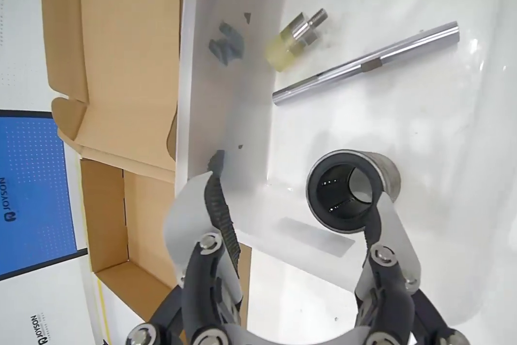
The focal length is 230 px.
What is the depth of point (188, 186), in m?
0.109
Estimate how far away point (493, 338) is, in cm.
16.7
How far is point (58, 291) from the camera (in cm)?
210.9
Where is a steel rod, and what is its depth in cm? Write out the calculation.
Pixel: (365, 65)
Edges: (272, 96), (459, 30)
Size in the image = √((459 − 272)² + (96 − 30)²) = 198 px
Real size ≈ 15.1 cm
Depth = focal length × real size ÷ size in the image = 230 × 15.1 ÷ 198 = 17.5 cm
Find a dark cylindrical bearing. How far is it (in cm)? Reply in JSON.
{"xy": [351, 191], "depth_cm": 19.8}
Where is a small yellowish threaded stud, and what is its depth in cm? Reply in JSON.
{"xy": [292, 43], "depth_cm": 19.7}
